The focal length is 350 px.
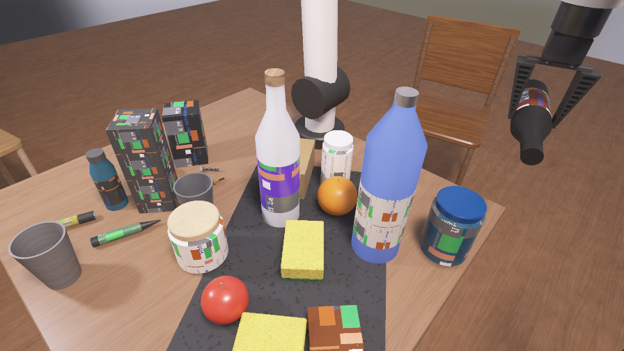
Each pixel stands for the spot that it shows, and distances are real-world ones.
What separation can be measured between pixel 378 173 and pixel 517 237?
1.576 m

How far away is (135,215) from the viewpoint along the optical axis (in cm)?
70.2

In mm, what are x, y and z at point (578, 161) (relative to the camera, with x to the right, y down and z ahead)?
(1713, -92, 2256)

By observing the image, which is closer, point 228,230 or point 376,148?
point 376,148

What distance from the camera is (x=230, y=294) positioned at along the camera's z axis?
0.503 metres

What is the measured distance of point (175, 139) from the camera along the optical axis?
2.544 ft

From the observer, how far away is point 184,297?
1.859 ft

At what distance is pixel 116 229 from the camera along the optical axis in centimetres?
65.0

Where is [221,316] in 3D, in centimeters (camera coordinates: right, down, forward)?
(-12.9, 20.0, 49.7)

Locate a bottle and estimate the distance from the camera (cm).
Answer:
(278, 155), 57.6 cm

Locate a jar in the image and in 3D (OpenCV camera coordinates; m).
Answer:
[198,236], at (-0.177, 0.095, 0.544)

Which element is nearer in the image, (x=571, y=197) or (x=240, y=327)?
(x=240, y=327)

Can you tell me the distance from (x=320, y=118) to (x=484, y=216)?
1.447 ft

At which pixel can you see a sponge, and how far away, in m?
[303, 251], 0.600 m

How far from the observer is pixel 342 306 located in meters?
0.534

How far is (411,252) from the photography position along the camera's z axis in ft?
2.125

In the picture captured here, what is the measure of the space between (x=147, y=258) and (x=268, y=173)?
0.866 feet

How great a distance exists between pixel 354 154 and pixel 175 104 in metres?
0.436

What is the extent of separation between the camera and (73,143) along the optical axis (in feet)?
7.434

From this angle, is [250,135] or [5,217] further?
[250,135]
